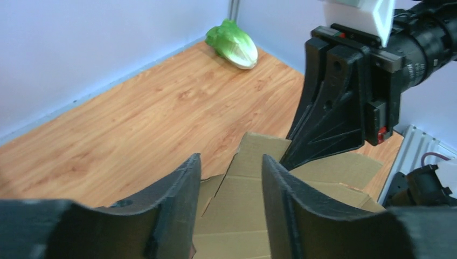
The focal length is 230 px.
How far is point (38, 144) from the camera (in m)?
0.51
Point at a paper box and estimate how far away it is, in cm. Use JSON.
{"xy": [230, 234], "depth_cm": 26.5}
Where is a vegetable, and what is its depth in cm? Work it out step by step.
Location: (230, 41)
Endpoints: (214, 26), (254, 66)
Size in pixels = sqrt((254 - 214)^2 + (66 - 26)^2) = 57 px
True size ≈ 17.0 cm
Depth = focal length * true size / size in pixels = 230 * 17.0 / 57 = 68.6 cm
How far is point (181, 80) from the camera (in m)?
0.69
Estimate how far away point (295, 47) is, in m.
0.82
